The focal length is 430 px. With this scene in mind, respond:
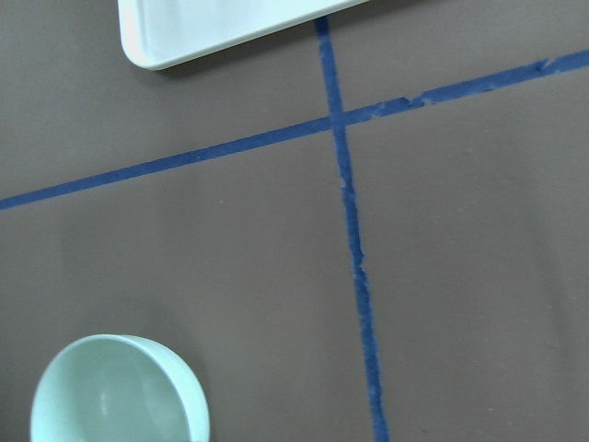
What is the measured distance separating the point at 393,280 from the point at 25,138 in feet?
1.19

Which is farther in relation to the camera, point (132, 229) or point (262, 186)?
point (132, 229)

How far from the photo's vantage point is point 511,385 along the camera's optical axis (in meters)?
0.26

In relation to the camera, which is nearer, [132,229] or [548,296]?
[548,296]

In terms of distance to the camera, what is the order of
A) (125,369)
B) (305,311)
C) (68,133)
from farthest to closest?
(68,133) → (125,369) → (305,311)

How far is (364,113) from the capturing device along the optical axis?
29.8cm

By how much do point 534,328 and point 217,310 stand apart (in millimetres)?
215

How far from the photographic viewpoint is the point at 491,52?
27.3 cm

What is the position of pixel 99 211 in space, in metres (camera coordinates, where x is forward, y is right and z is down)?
(0.369, -0.170, -0.007)

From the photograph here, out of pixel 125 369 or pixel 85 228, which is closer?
pixel 125 369

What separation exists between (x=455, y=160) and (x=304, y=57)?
133mm

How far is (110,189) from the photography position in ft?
1.20

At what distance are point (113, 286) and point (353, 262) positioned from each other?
0.676ft

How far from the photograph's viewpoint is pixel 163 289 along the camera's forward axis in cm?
34.3

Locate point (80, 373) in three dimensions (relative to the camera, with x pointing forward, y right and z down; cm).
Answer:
(32.0, -16.2, 11.6)

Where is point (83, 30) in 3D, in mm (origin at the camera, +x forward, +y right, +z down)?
(387, -194, -172)

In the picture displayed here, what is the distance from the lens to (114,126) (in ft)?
1.21

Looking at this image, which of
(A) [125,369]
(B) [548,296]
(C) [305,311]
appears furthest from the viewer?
(A) [125,369]

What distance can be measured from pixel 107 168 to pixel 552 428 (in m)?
0.38

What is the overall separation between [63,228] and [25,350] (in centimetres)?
11.7

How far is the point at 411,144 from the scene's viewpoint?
0.29 m

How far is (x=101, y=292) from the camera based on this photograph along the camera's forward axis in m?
0.36

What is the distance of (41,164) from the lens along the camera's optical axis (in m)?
0.39
